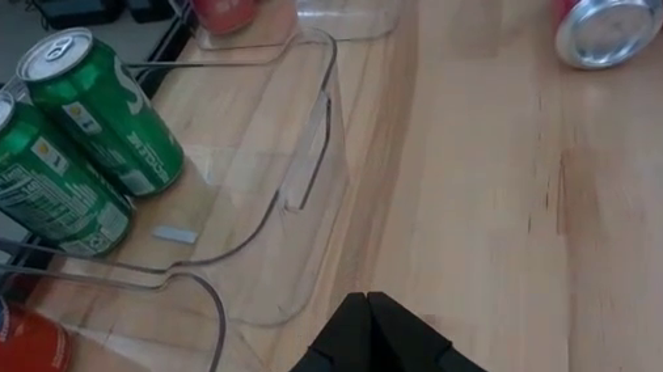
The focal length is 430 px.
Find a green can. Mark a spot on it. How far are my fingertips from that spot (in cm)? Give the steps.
Where the fingertips would meet: at (360, 314), depth ≈ 11.0 cm
Green can: at (87, 92), depth ≈ 27.6 cm
Ahead = object depth - fingertip depth = 27.6 - 11.0 = 16.6 cm
Right of the fingertips ≈ -16.4 cm
Down from the fingertips ≈ -11.6 cm
Distance = √(ahead² + right² + down²) = √(16.6² + (-16.4)² + (-11.6)²) = 26.1 cm
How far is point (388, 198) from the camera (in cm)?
31.1
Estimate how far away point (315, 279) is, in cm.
29.0
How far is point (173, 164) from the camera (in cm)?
35.5
